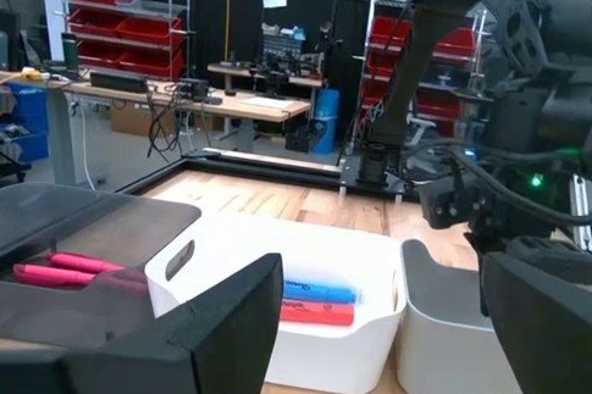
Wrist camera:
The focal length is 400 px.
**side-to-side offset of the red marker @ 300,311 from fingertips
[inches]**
2.3 inches to the left

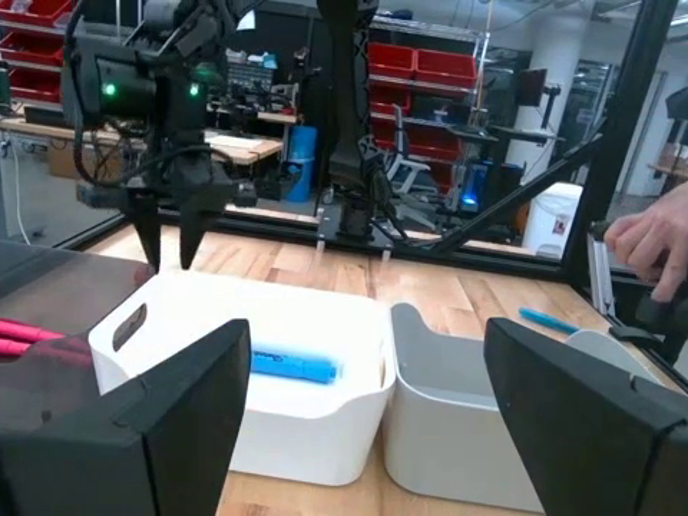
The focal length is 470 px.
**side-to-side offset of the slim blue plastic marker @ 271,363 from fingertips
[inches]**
2.5 inches to the left

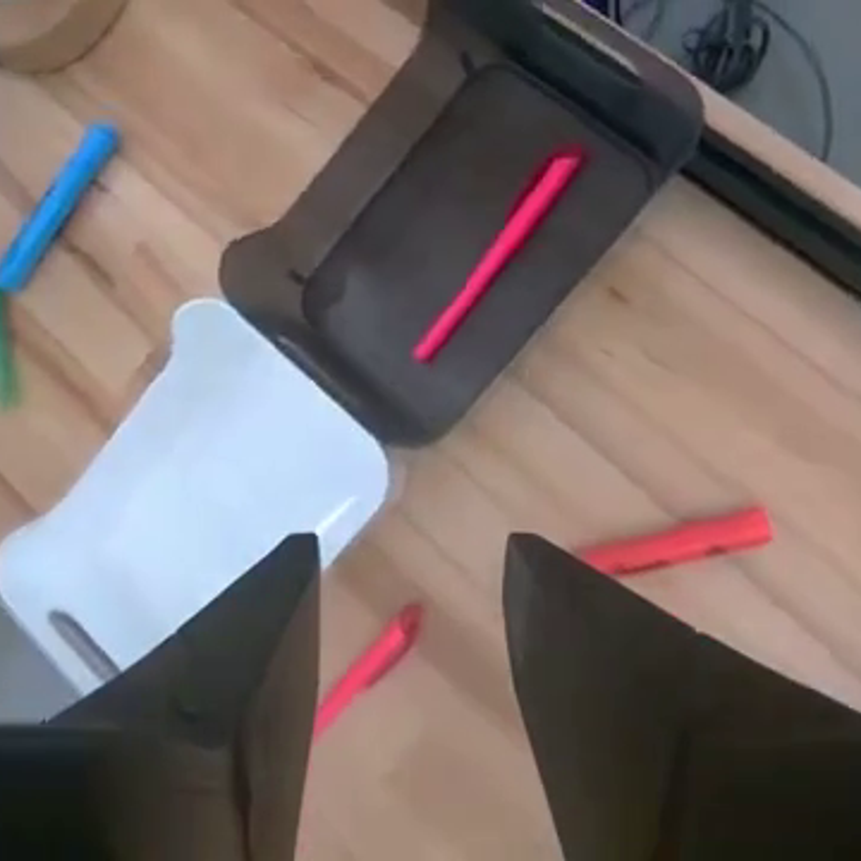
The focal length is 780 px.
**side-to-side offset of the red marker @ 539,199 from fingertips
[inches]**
3.4 inches to the right

